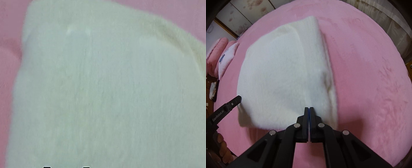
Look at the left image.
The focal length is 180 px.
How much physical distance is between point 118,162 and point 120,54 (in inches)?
4.96

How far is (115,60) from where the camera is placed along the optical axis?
211 millimetres

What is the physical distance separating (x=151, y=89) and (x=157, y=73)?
2.8cm

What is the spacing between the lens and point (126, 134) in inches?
6.59

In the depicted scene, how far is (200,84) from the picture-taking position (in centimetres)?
23.8

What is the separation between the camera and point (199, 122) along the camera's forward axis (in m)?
0.205

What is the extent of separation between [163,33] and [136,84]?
0.400 feet

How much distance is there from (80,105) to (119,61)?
2.99 inches

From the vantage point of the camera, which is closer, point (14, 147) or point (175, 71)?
point (14, 147)

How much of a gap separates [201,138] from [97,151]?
137 millimetres

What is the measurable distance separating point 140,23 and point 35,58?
0.166 meters

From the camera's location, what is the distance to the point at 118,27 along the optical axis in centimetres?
24.7

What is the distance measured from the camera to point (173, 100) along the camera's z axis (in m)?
0.207

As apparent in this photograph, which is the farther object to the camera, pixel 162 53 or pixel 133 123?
pixel 162 53

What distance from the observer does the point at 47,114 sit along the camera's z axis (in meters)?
0.159

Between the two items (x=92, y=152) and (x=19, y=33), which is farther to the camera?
(x=19, y=33)

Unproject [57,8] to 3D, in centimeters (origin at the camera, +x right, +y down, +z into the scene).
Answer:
(-5.8, -11.3, 24.1)

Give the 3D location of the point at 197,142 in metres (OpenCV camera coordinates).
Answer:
(0.118, 0.061, 0.190)

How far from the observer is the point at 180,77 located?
0.230 m

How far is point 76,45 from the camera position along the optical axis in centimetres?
21.0

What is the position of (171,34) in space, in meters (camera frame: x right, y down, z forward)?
(0.112, -0.083, 0.272)
